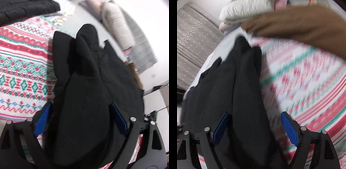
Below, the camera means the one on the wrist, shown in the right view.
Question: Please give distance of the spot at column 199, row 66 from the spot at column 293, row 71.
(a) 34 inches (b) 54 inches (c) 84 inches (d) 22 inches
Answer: c

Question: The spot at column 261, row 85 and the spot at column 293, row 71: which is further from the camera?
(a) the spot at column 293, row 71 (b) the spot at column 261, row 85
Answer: b

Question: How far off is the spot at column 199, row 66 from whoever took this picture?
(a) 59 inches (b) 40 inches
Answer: a

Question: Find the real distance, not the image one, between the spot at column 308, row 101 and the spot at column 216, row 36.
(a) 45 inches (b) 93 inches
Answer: b

